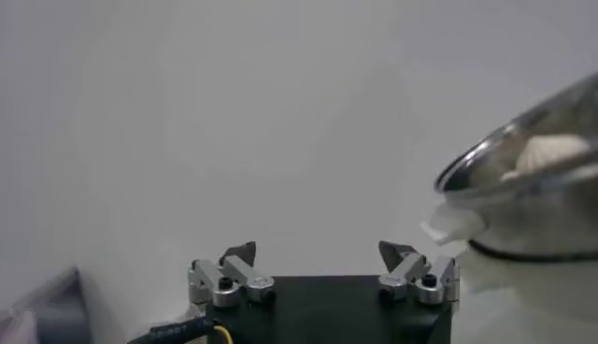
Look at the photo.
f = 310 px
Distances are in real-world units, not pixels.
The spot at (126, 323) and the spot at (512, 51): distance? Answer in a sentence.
Measured point to point, the spot at (126, 323) and the spot at (512, 51) are 41.0 inches apart.
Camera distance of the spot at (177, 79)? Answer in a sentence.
The distance from the camera to the spot at (177, 79) comes out to 27.9 inches.
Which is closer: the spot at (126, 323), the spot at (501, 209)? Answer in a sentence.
Of the spot at (501, 209) and the spot at (126, 323), the one nearer the lens is the spot at (501, 209).
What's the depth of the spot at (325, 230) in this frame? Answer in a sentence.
The depth of the spot at (325, 230) is 26.8 inches.
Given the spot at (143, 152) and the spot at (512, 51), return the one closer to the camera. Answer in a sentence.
Comparing the spot at (143, 152) with the spot at (512, 51), the nearer to the camera is the spot at (512, 51).
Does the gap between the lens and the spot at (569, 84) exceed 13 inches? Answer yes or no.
Yes.
